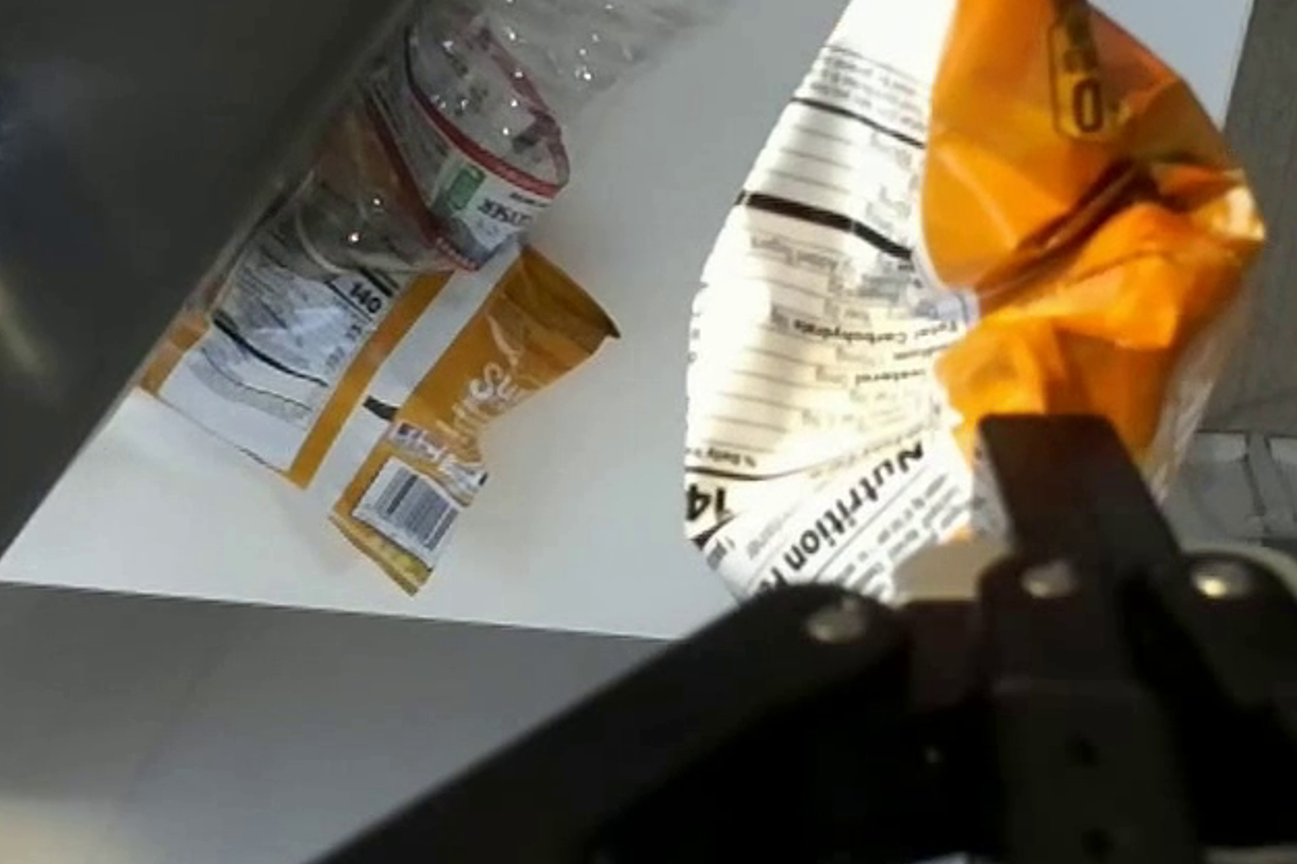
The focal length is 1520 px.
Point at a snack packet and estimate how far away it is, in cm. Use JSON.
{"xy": [991, 235], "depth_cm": 17.1}
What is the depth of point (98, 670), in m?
1.23
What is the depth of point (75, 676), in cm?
122.6
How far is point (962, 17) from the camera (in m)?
0.17
